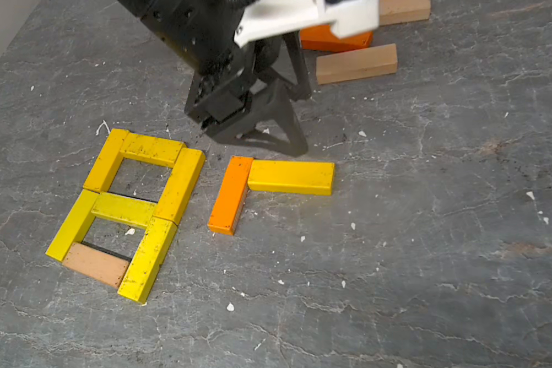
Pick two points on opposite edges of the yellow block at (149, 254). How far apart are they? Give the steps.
True size ≈ 8.9 cm
Endpoints: (130, 298), (165, 219)
Size in the image = sqrt((165 - 130)^2 + (298 - 219)^2) = 86 px
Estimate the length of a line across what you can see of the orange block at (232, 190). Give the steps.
True size ≈ 8.7 cm
Endpoints: (219, 232), (244, 157)
Size in the image = sqrt((244 - 219)^2 + (232 - 157)^2) = 79 px
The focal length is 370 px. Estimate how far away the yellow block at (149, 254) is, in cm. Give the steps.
Depth = focal length * true size / size in the image = 370 * 8.9 / 86 = 38.3 cm
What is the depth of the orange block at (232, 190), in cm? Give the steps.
Depth = focal length * true size / size in the image = 370 * 8.7 / 79 = 40.7 cm
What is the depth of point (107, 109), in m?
0.55
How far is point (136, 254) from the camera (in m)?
0.41
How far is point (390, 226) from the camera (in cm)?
35.5
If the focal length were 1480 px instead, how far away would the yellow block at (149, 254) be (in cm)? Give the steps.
Depth = focal length * true size / size in the image = 1480 * 8.9 / 86 = 153.2 cm
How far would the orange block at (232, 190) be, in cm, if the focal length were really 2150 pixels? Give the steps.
Depth = focal length * true size / size in the image = 2150 * 8.7 / 79 = 236.8 cm
